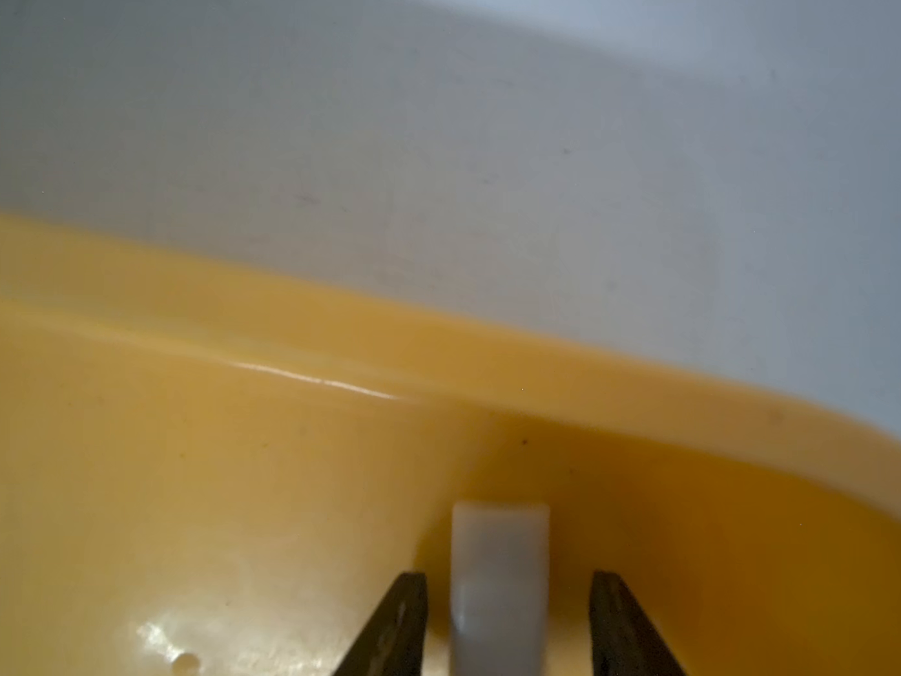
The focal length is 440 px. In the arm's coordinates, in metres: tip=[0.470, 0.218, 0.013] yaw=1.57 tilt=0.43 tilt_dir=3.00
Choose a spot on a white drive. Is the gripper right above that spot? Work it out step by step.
White drive: at (498, 635)
Going straight down, the gripper lands at: (498, 599)
Error right in the image ≈ 0.000 m
Error up in the image ≈ -0.003 m
Image right, in the arm's axes = (cos(yaw), sin(yaw)) = (cos(1.57), sin(1.57)) = (0.001, 1.000)
Image up, in the arm's axes = (-sin(yaw), cos(yaw)) = (-1.000, 0.001)
Move = error right * image right + error up * image up = 0.000 * (0.001, 1.000) + (-0.003) * (-1.000, 0.001) = (0.003, 0.000) m
New position = tip + move = (0.470, 0.218) + (0.003, 0.000) = (0.473, 0.218) m
Distance to move = sqrt(0.003^2 + 0.000^2) = 0.003 m
Lined up (within 0.02 m)? 0.003 < 0.02, so yes
